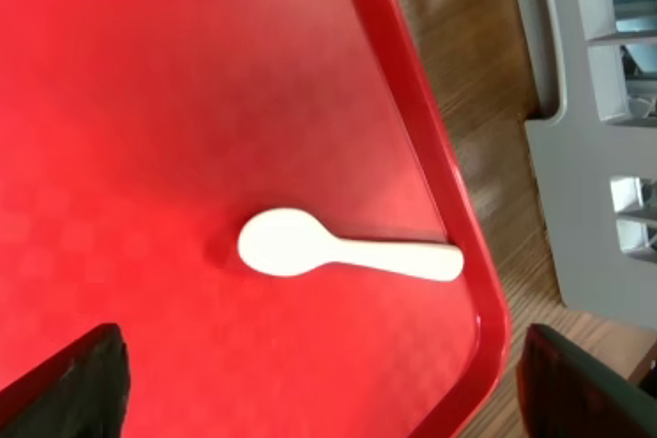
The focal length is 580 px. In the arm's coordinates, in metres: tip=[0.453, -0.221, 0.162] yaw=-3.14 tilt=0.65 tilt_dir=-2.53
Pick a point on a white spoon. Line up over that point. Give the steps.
White spoon: at (347, 251)
Spot straight below the gripper: (110, 193)
Offset right in the picture ≈ 0.117 m
Offset up in the picture ≈ -0.040 m
Picture right, in the arm's axes = (cos(yaw), sin(yaw)) = (cos(-3.14), sin(-3.14)) = (-1.000, -0.002)
Picture up, in the arm's axes = (-sin(yaw), cos(yaw)) = (0.002, -1.000)
Move = offset right · picture right + offset up · picture up = 0.117 · (-1.000, -0.002) + (-0.040) · (0.002, -1.000) = (-0.117, 0.040) m
New position = tip + move = (0.453, -0.221) + (-0.117, 0.040) = (0.336, -0.181) m
Length of the move = √((-0.117)² + 0.040²) = 0.124 m
Lined up already (within 0.02 m)? 0.124 ≥ 0.02, so no
